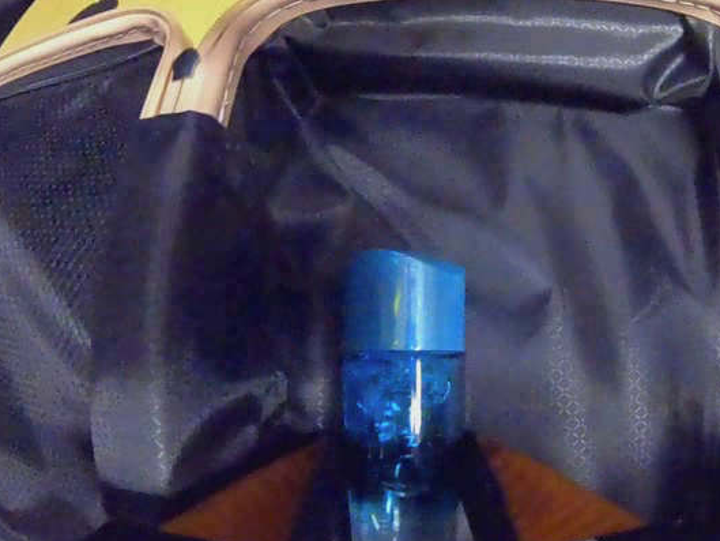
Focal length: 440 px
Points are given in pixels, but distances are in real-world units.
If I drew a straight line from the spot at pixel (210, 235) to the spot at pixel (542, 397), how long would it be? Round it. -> Around 13 cm.
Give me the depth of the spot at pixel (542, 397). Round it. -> Around 15 cm.
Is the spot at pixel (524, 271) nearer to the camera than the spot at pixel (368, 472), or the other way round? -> The spot at pixel (368, 472).
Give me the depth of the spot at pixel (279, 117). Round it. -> Around 16 cm.
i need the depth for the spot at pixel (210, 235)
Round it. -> Around 12 cm.
